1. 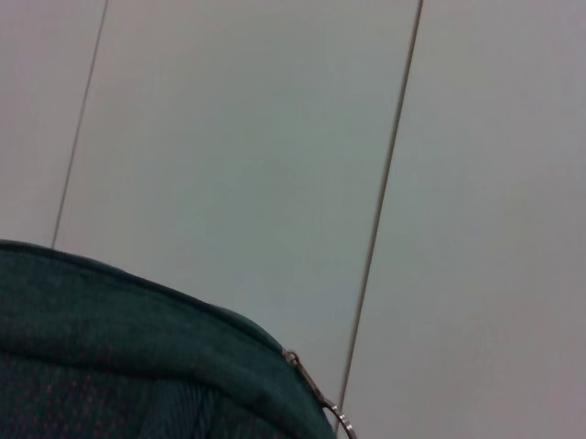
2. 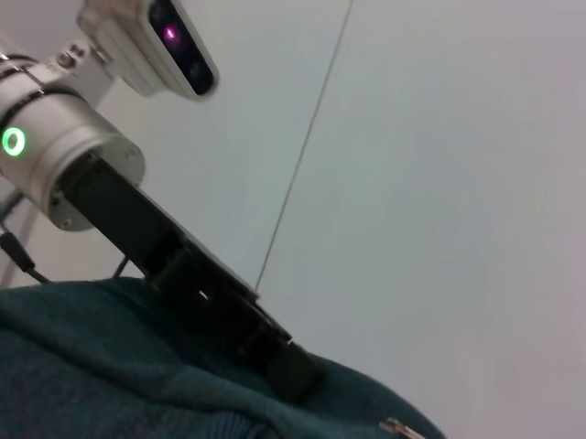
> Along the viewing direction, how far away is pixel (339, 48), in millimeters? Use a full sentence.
From the viewpoint of this photo, pixel (339, 48) is 571 mm away.
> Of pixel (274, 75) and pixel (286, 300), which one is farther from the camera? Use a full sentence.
Depth comparison of pixel (286, 300) and pixel (274, 75): the farther is pixel (274, 75).
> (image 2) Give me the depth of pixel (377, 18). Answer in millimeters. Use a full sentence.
The distance between the lens and pixel (377, 18) is 550 mm.
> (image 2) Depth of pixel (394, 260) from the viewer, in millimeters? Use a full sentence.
The z-distance from the camera to pixel (394, 260) is 458 mm.
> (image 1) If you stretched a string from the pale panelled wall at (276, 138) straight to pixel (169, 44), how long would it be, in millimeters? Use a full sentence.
The distance separating the pale panelled wall at (276, 138) and pixel (169, 44) is roughly 142 mm.
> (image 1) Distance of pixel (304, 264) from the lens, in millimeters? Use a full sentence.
Pixel (304, 264) lies at roughly 411 mm from the camera.
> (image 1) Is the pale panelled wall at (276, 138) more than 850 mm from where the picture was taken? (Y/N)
N
